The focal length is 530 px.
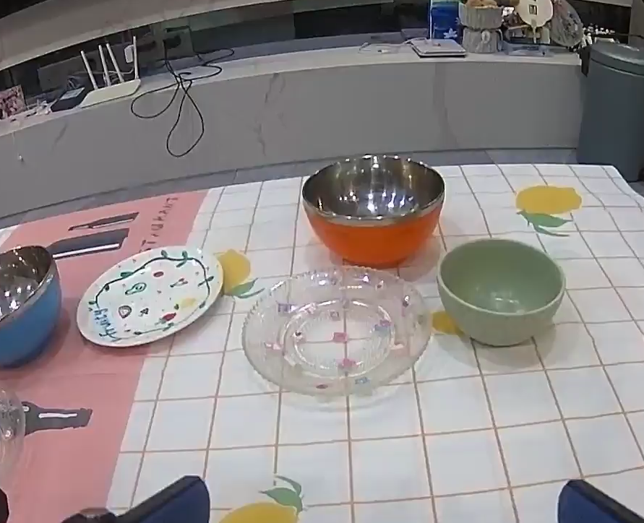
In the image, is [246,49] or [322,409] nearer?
[322,409]

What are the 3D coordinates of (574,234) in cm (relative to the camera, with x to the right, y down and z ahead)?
(25.9, -3.5, 51.8)

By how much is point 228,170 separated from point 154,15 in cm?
62.0

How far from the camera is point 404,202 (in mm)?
507

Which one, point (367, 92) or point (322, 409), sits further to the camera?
point (367, 92)

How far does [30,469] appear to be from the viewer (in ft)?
1.145

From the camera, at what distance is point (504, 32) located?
157.5 cm

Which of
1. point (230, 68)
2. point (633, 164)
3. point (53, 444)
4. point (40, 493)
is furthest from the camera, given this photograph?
point (230, 68)

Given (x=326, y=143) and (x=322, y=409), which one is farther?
(x=326, y=143)

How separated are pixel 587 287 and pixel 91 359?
0.448 m

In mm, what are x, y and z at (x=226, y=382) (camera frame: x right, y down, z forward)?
(-74, 90, 402)

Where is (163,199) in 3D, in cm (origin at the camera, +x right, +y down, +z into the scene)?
(-20.3, -8.3, 67.5)

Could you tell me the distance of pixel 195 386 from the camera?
0.403 meters

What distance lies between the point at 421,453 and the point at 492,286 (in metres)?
0.164

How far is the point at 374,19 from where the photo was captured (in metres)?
1.722

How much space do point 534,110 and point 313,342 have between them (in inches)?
56.99

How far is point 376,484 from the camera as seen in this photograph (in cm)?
31.4

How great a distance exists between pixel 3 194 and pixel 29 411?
158.8 centimetres

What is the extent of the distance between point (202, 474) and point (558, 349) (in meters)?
0.281

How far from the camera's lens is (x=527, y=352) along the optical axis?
39.1 cm

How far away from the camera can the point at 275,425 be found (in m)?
0.362

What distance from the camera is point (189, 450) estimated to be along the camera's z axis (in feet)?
1.154

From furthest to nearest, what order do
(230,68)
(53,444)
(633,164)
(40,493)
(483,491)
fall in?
1. (230,68)
2. (633,164)
3. (53,444)
4. (40,493)
5. (483,491)
